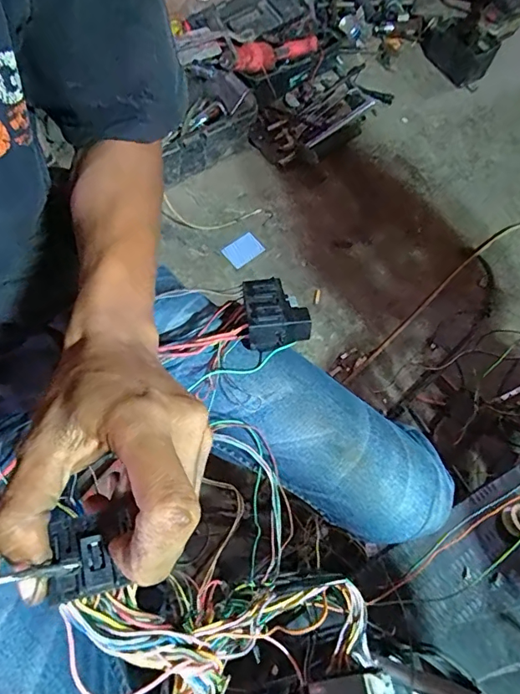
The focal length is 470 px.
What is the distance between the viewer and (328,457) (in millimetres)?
419

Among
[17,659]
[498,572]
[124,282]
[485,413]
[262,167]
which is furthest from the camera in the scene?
[262,167]

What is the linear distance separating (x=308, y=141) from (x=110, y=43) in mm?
1000

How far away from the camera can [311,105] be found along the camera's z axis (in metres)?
1.279

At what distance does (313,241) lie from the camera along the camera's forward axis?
1111 mm

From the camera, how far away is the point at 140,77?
337 millimetres

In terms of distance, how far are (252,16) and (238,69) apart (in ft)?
1.118

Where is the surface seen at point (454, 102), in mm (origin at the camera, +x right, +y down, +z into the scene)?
(555, -696, 1344)

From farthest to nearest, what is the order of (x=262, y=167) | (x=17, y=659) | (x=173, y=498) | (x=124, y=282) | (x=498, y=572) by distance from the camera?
(x=262, y=167)
(x=498, y=572)
(x=17, y=659)
(x=124, y=282)
(x=173, y=498)

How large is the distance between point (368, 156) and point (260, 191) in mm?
316

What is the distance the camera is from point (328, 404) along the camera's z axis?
0.436 meters

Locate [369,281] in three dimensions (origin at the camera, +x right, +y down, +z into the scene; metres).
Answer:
(0.253, -0.151, 1.088)

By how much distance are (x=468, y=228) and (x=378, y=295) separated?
1.009ft

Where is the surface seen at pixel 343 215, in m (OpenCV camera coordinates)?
(0.205, -0.324, 1.160)

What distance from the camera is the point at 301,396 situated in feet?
1.440

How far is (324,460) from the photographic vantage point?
42.0 centimetres

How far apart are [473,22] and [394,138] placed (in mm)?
521

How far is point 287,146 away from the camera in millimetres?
1215

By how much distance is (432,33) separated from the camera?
1.393 meters

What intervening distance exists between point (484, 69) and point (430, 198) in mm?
456

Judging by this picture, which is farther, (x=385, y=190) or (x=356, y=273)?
(x=385, y=190)

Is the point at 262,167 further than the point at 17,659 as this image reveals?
Yes
